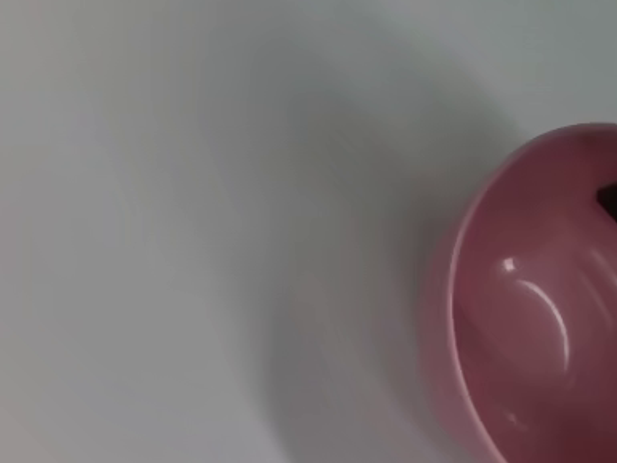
Question: distance from camera to the surface at (334, 90)?
Answer: about 41.6 centimetres

Question: How much is the distance from the bowl at (598, 415) to the surface at (141, 4)?
Answer: about 24.2 centimetres

Question: distance from camera to the surface at (415, 366)?
Answer: about 39.1 centimetres

Question: How far are the surface at (334, 90) and the surface at (415, 366) from each other?
Answer: about 12.1 centimetres

Question: Quick one: depth of the surface at (47, 221)?
Answer: about 35.8 centimetres

